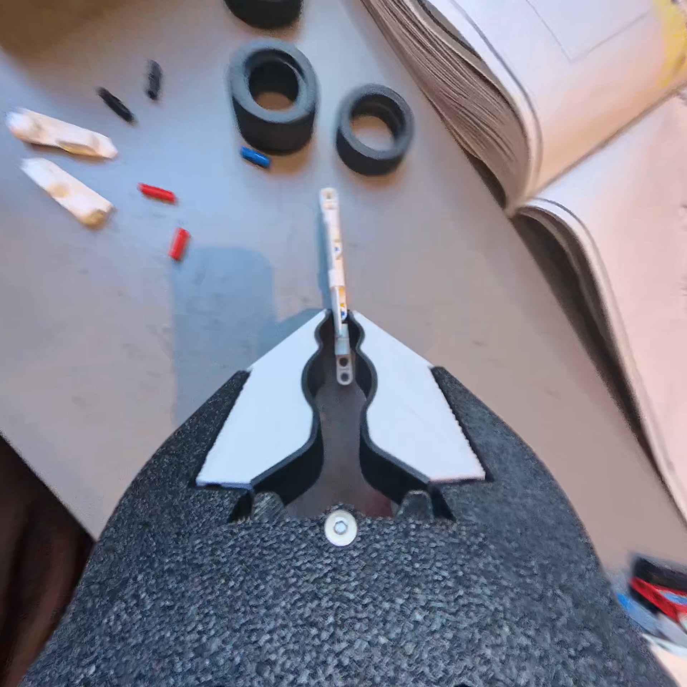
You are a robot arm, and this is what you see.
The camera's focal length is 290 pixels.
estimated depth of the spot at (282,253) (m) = 0.155
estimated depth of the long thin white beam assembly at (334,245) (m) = 0.146
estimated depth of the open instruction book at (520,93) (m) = 0.139
